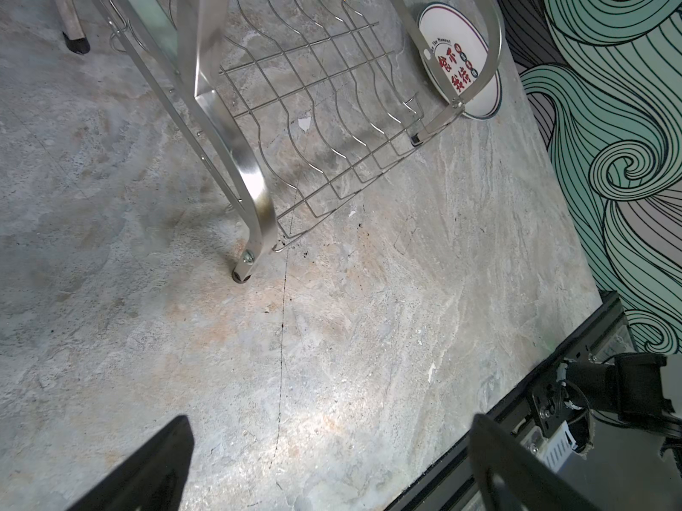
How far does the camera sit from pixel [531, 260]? approx. 50.9 cm
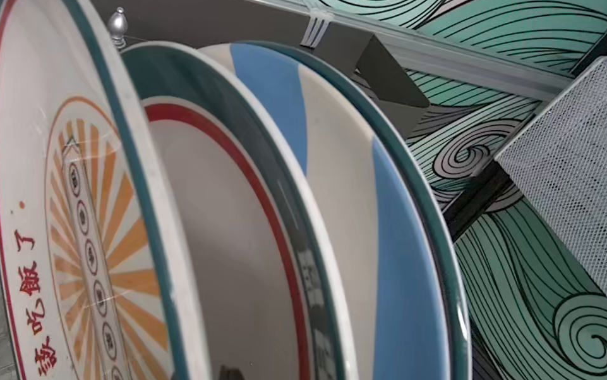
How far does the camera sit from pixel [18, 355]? approx. 18.3 cm
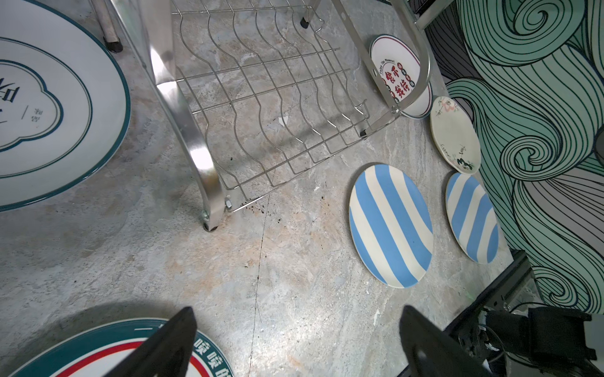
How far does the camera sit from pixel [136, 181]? approx. 22.8 cm
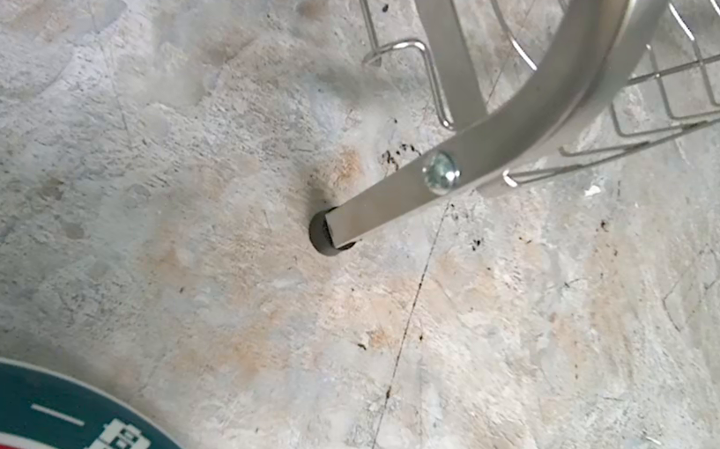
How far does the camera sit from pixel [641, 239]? approx. 30.8 cm
